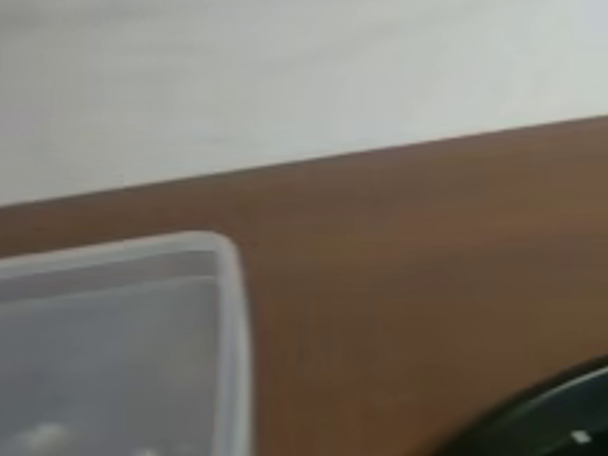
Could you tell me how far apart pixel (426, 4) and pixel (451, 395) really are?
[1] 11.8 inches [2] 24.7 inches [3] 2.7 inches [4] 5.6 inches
[1] 11.8 inches

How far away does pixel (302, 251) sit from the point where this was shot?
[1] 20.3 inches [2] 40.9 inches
[1] 20.3 inches

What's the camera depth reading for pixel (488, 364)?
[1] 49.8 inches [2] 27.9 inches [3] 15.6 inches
[3] 15.6 inches

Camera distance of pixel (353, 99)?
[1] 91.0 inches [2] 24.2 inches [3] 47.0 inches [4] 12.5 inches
[2] 24.2 inches

